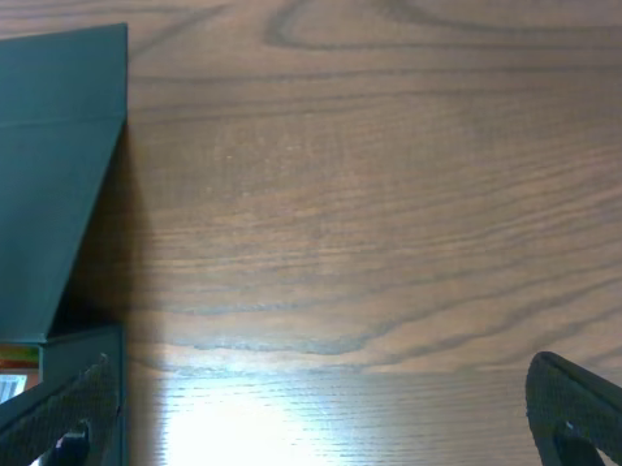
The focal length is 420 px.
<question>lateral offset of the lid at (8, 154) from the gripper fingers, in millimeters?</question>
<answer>left by 249</answer>
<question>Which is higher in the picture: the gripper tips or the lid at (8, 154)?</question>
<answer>the lid at (8, 154)</answer>
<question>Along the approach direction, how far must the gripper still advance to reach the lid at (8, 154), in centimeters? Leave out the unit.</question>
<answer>26.0</answer>
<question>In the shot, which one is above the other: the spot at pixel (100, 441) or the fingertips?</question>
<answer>the fingertips</answer>
